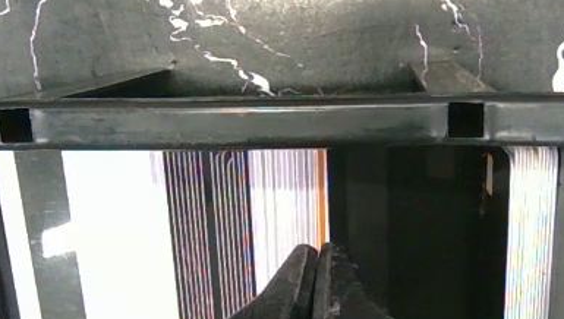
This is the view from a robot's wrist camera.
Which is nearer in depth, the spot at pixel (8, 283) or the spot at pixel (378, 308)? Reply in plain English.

Between the spot at pixel (8, 283) and the spot at pixel (378, 308), the one more in the foreground is the spot at pixel (378, 308).

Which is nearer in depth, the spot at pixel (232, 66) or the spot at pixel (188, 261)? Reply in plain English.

Between the spot at pixel (232, 66) and the spot at pixel (188, 261), the one more in the foreground is the spot at pixel (188, 261).

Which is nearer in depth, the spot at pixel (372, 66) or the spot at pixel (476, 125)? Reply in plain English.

Between the spot at pixel (372, 66) and the spot at pixel (476, 125), the one more in the foreground is the spot at pixel (476, 125).

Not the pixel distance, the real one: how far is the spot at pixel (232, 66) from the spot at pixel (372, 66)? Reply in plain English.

Between the spot at pixel (232, 66) and the spot at pixel (372, 66), the distance is 0.044 metres.

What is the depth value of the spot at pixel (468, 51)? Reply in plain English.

In this image, the depth of the spot at pixel (468, 51) is roughly 0.191 metres.

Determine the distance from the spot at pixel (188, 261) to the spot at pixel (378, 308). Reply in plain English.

The spot at pixel (378, 308) lies at a distance from the spot at pixel (188, 261) of about 0.077 metres.

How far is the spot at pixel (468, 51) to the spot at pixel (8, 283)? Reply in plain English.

Going straight from the spot at pixel (468, 51) to the spot at pixel (8, 283) covers 0.140 metres.

